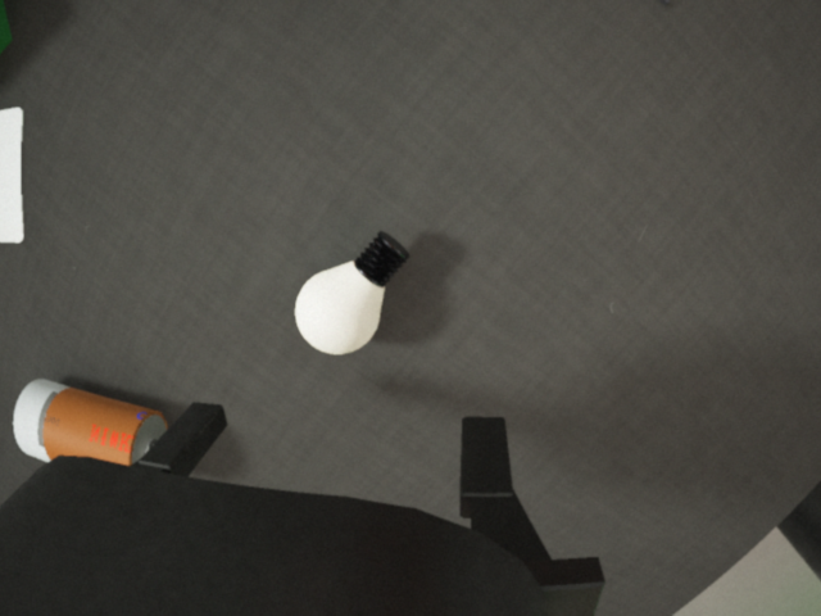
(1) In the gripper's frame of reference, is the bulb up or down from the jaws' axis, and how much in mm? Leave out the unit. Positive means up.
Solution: +26
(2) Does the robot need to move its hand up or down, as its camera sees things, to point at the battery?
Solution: down
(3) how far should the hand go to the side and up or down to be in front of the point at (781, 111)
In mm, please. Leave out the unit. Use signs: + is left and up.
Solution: [-152, +89]
